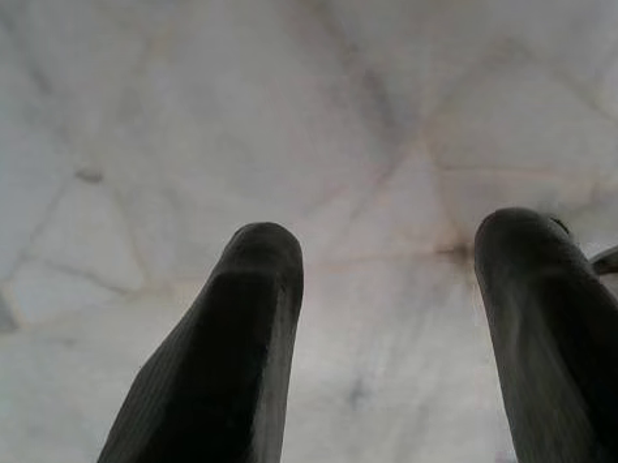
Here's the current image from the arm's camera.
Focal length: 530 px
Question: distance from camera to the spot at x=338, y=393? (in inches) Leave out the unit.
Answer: 26.5

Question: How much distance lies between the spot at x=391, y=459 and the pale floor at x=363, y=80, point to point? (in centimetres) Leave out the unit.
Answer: 47.4

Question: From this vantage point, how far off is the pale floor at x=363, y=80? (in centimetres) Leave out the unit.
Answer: 60.5

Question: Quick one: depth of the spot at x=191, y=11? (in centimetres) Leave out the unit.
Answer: 62.9

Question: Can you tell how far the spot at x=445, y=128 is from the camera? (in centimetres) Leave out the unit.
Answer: 59.7

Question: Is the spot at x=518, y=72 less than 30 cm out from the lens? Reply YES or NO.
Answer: NO

